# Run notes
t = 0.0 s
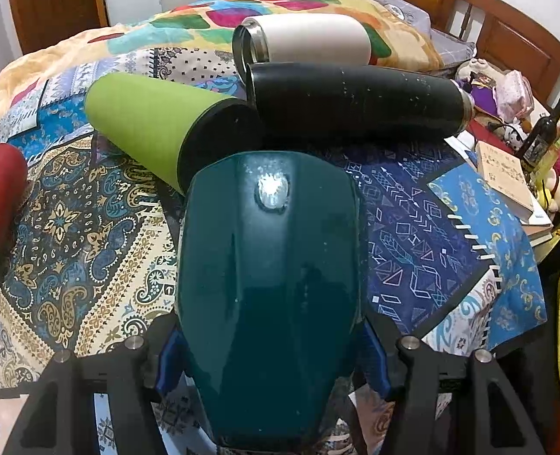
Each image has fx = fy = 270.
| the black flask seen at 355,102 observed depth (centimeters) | 16.3 |
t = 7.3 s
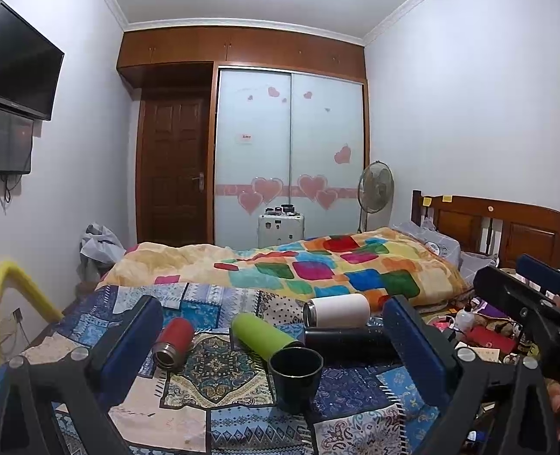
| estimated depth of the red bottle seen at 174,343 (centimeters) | 41.2 |
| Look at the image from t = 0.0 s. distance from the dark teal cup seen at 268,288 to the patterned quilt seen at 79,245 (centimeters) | 15.1 |
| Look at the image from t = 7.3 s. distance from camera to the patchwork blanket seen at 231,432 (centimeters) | 27.1 |
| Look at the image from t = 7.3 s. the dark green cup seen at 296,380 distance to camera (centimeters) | 28.9 |
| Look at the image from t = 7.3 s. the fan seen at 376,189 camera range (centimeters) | 205.7 |
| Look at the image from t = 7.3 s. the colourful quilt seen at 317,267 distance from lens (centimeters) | 110.8 |
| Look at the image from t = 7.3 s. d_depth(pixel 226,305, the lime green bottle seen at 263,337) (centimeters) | 30.3 |
